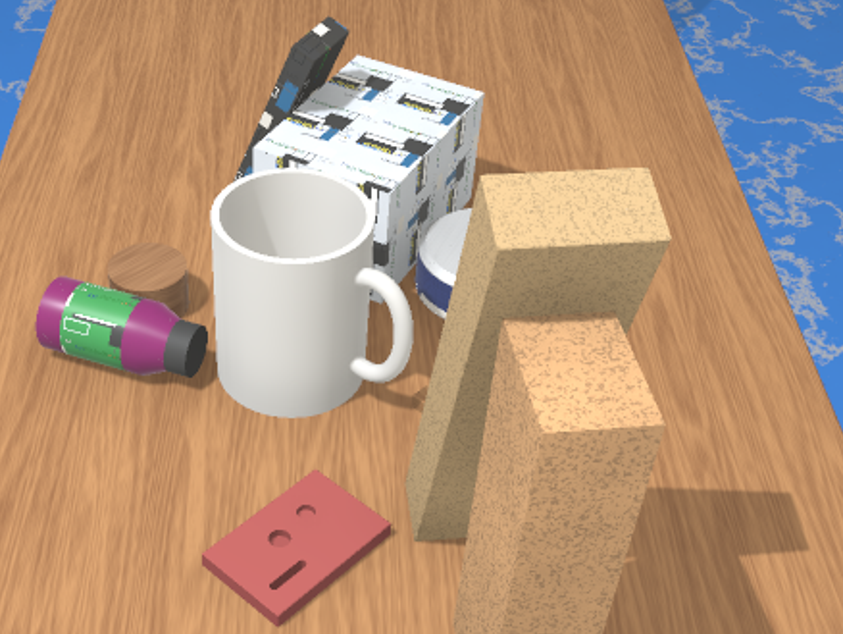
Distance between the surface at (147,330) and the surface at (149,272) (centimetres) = 6
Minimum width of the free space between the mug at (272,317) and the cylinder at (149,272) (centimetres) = 4
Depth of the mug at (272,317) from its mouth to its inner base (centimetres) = 10
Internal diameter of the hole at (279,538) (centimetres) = 1
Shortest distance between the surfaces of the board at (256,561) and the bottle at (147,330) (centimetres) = 10
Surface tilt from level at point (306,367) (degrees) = 90
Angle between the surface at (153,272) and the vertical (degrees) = 90
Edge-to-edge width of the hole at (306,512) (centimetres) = 1
